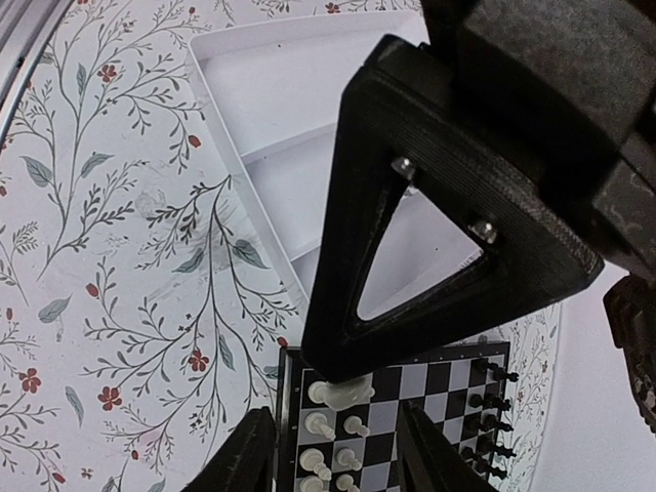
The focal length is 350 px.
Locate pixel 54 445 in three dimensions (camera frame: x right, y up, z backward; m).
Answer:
(-0.200, -0.147, -0.170)

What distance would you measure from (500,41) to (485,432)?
42.1 cm

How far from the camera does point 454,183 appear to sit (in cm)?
6.4

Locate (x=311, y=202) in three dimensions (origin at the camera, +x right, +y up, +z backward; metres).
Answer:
(-0.015, 0.033, -0.283)

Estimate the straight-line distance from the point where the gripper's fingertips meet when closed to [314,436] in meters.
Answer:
0.183

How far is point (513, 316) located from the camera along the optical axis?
0.066m

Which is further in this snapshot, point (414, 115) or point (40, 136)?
point (40, 136)

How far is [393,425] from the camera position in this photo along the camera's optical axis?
0.924 feet

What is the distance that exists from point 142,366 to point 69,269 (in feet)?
0.281

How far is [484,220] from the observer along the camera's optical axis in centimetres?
6.4

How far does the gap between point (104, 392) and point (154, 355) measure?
1.91 inches

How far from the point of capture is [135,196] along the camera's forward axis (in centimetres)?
22.2

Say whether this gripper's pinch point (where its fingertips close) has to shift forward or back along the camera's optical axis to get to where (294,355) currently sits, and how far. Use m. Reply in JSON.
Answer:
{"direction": "forward", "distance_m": 0.157}

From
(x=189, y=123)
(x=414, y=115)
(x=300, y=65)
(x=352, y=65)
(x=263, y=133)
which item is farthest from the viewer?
(x=352, y=65)

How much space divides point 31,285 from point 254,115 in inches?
8.46

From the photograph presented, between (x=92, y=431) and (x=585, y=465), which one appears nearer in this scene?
(x=92, y=431)

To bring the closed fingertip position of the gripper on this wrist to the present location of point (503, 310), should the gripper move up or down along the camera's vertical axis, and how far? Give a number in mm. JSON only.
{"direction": "up", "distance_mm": 38}

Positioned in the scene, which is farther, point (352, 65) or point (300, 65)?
point (352, 65)

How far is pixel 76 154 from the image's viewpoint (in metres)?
0.202

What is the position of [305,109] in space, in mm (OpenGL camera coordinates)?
(-20, 117, -288)

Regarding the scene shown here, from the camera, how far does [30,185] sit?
18.4 cm

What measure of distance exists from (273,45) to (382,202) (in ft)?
0.878

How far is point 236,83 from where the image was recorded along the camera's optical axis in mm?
261

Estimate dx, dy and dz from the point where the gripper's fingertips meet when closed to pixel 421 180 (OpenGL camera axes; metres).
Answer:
(0.018, 0.065, 0.024)

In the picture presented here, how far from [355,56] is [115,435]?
395 millimetres

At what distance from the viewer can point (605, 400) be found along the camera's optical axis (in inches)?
15.25

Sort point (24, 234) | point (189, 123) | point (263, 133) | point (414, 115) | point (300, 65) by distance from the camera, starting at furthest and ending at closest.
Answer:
point (300, 65) → point (263, 133) → point (189, 123) → point (24, 234) → point (414, 115)
